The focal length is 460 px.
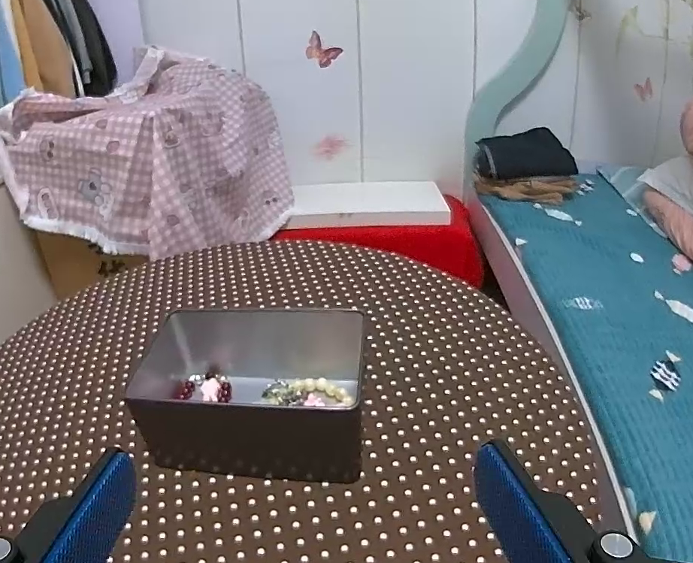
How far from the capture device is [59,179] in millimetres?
925

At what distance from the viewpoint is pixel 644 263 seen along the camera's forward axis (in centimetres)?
108.3

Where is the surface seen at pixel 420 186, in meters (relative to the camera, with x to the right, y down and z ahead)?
(0.271, -0.348, 1.657)

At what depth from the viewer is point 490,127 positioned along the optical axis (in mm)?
1564

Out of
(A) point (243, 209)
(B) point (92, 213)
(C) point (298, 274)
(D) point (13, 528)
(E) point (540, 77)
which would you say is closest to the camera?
(D) point (13, 528)

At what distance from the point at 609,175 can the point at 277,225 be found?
126.8 centimetres

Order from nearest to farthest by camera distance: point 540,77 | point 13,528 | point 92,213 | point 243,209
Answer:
point 13,528
point 92,213
point 243,209
point 540,77

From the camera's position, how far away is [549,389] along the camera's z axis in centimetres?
33.4

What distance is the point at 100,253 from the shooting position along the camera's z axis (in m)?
1.052

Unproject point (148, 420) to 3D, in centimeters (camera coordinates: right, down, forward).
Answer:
(-12.2, 8.4, 25.9)

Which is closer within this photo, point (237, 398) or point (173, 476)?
point (173, 476)

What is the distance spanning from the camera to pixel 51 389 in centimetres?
34.9

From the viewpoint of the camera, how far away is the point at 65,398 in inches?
13.44

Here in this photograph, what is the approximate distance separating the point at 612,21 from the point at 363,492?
71.73 inches

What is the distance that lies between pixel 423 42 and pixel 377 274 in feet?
4.228

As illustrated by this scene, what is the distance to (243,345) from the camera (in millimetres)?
340

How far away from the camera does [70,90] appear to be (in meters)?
1.137

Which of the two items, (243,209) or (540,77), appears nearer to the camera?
(243,209)

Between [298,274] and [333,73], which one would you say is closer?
[298,274]

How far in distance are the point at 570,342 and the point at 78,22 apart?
64.79 inches

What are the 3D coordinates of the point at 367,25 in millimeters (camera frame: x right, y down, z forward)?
(89, -883, 1427)

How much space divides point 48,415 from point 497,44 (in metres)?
1.663

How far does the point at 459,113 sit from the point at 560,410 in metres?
1.470
